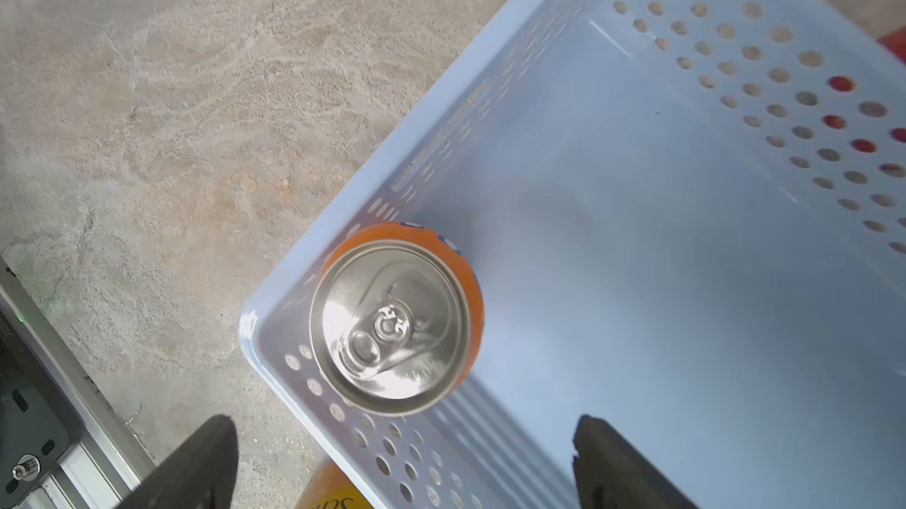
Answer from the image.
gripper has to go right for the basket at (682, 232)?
Yes.
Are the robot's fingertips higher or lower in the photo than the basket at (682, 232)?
In the photo, the robot's fingertips appear lower than the basket at (682, 232).
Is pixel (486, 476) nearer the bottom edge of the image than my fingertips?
Yes.
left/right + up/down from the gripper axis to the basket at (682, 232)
Move the gripper 16.0 cm right and 2.6 cm down.
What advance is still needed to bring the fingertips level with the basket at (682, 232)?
Around 13.8 cm forward.
